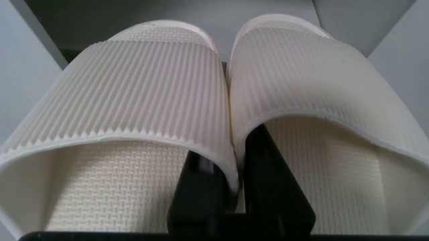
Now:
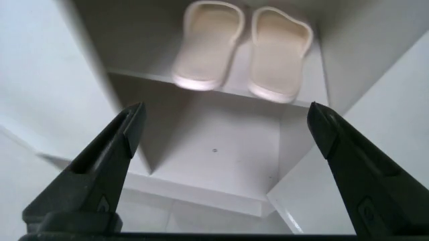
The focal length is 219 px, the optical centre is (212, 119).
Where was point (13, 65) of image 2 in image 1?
out of view
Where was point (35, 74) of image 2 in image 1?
out of view
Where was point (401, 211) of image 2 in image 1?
on the gripper
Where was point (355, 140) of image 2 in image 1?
on the gripper
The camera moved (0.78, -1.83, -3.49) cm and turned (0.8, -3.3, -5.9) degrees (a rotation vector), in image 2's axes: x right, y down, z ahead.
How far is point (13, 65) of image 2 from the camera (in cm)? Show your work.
Match in image 1: out of view, so can't triangulate
Depth ≈ 24.1 cm
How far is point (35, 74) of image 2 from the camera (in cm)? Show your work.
Match in image 1: out of view, so can't triangulate
Depth ≈ 24.5 cm
